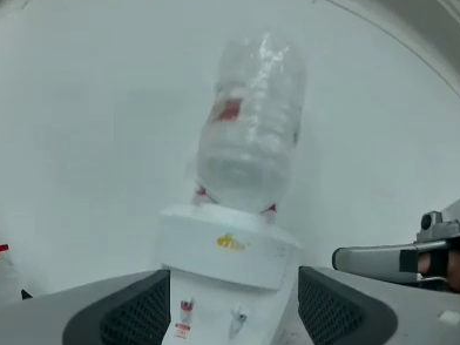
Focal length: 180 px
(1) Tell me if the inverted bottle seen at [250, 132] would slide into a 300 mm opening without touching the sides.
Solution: Yep.
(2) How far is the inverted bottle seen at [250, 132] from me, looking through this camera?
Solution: Roughly 0.373 m.
